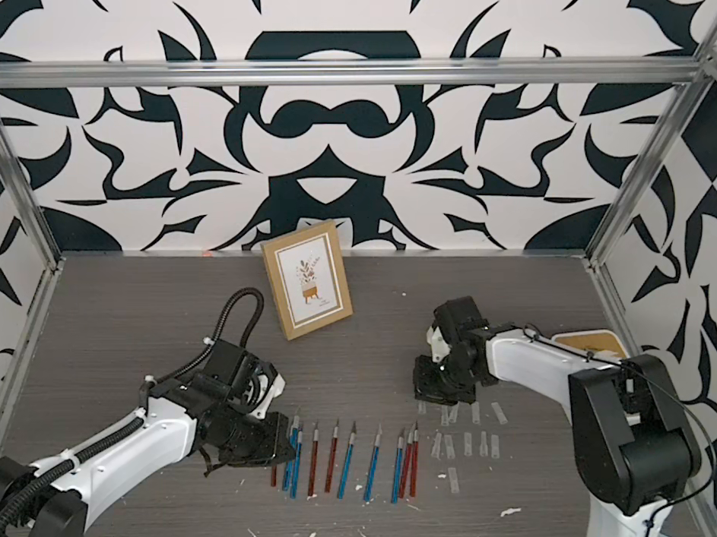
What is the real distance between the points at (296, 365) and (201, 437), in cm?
43.8
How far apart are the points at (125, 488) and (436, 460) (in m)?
0.56
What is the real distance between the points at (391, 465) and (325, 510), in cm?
13.1
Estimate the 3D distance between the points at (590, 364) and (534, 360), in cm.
6.8
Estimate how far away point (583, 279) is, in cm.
122.4
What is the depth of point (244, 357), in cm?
72.5
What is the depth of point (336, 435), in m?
0.96
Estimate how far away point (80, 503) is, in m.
0.45
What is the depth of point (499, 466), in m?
0.94
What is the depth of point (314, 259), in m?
1.06
